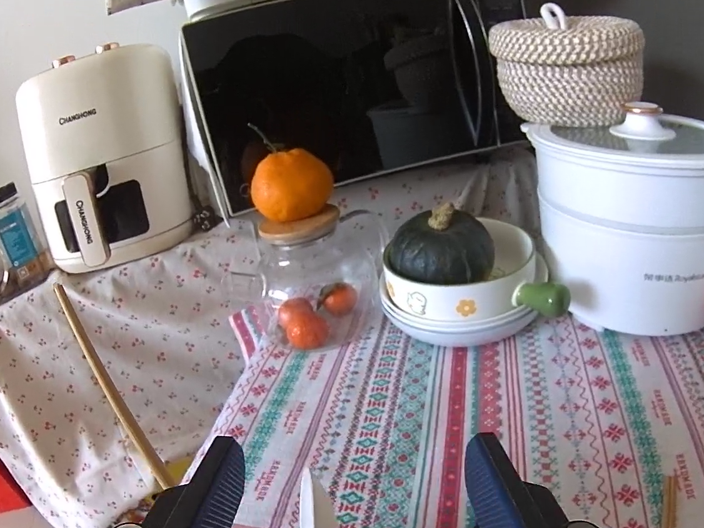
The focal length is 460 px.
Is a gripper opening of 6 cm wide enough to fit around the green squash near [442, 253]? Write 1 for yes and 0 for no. 0
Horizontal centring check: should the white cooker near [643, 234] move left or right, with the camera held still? left
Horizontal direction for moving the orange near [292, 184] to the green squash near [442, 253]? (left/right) right
